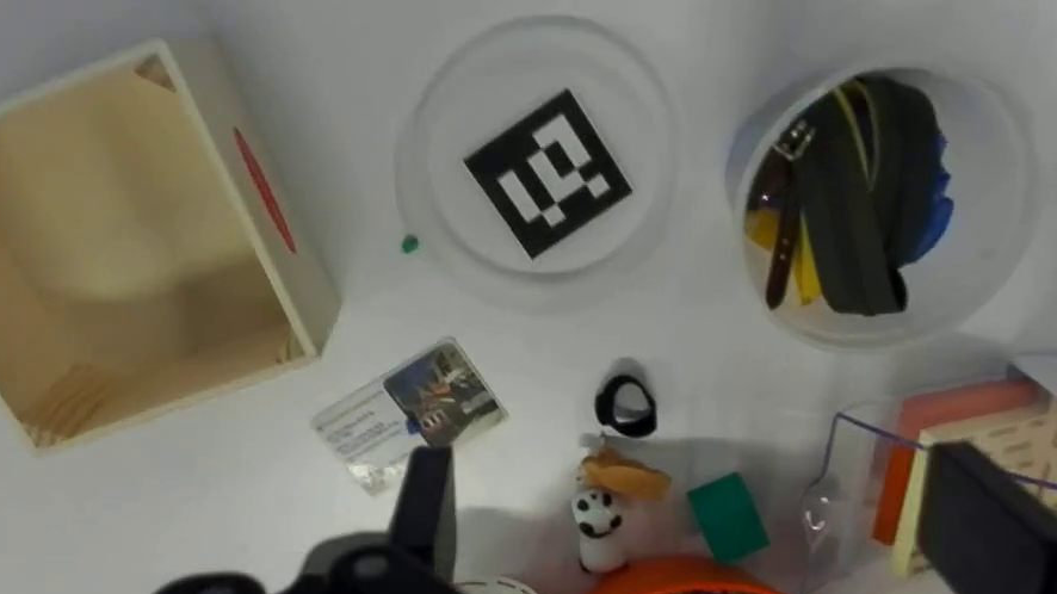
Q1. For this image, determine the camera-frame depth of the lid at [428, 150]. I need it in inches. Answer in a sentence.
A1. The distance between the lens and the lid at [428, 150] is 15.1 inches.

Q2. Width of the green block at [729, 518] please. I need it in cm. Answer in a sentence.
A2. Width-wise, the green block at [729, 518] comes in at 3.1 centimeters.

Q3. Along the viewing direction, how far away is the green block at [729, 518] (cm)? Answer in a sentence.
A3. The z-distance from the camera to the green block at [729, 518] is 43.7 centimeters.

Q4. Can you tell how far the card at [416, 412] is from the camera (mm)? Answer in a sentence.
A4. In camera coordinates, the card at [416, 412] has a depth of 438 millimeters.

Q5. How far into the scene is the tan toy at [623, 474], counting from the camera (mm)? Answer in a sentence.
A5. In camera coordinates, the tan toy at [623, 474] has a depth of 440 millimeters.

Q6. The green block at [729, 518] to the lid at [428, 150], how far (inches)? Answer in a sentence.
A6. Going straight from the green block at [729, 518] to the lid at [428, 150] covers 9.1 inches.

